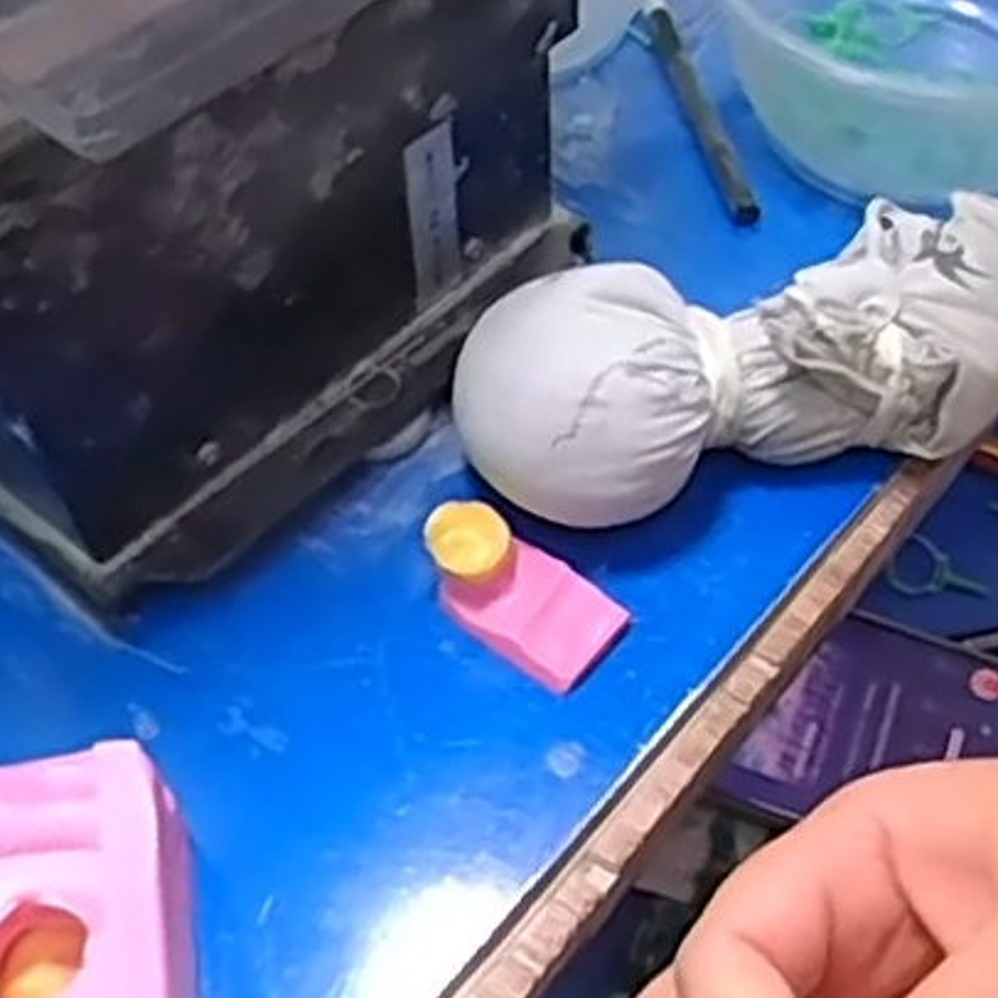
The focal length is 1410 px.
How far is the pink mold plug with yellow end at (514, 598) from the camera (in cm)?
30.8
